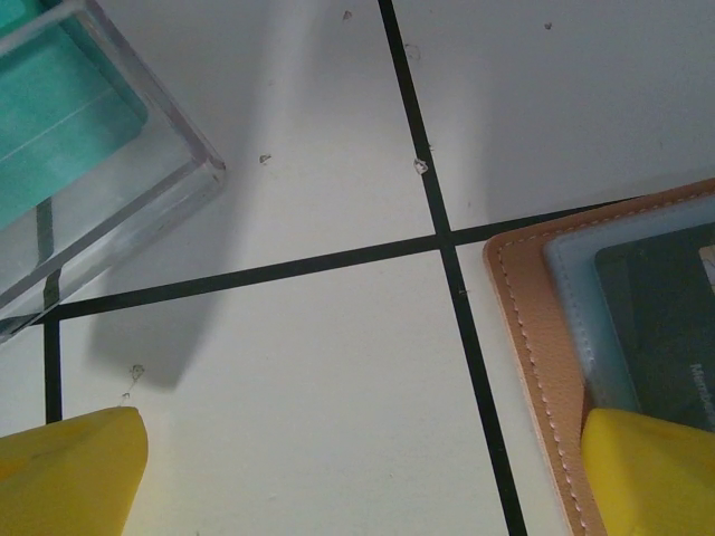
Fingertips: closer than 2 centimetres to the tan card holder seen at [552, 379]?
nope

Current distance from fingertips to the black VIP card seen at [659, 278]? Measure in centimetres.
Distance is 7.4 centimetres.

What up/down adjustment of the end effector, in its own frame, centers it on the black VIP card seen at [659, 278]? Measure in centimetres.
It's 2.7 centimetres up in the gripper's frame.

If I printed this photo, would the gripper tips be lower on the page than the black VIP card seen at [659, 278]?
Yep.

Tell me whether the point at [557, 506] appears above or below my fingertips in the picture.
In the picture, the point at [557, 506] is below the fingertips.

